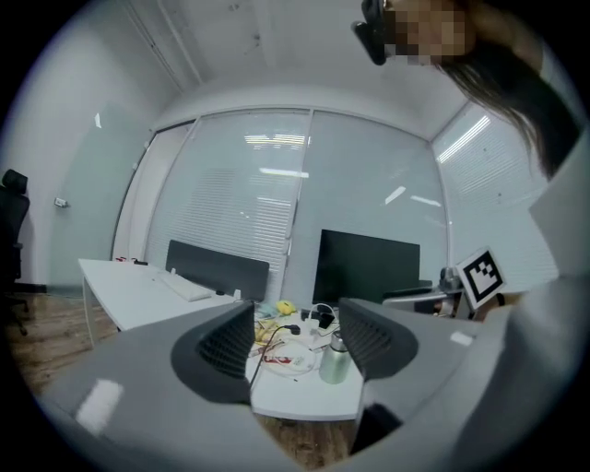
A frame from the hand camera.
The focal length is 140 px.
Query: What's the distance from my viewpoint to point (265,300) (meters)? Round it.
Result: Point (265,300) appears at a camera distance of 0.75 m.
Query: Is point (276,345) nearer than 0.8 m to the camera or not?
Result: yes
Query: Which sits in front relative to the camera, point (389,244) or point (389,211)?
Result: Looking at point (389,244) and point (389,211), what sits nearer the lens is point (389,244).
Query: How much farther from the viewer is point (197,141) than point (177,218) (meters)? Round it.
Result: The difference in camera distance, point (197,141) minus point (177,218), is 0.15 m.
